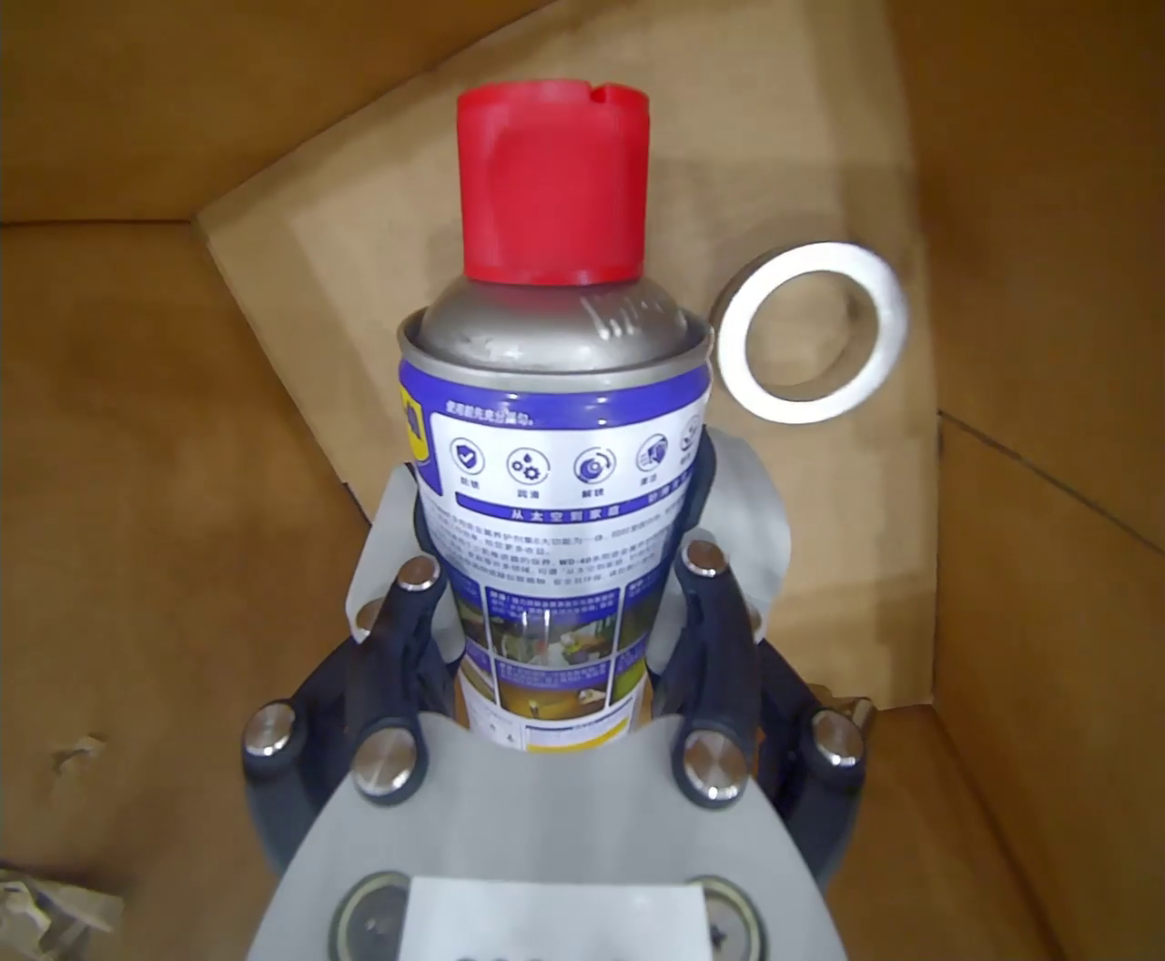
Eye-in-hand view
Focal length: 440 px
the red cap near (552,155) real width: 3.1 centimeters
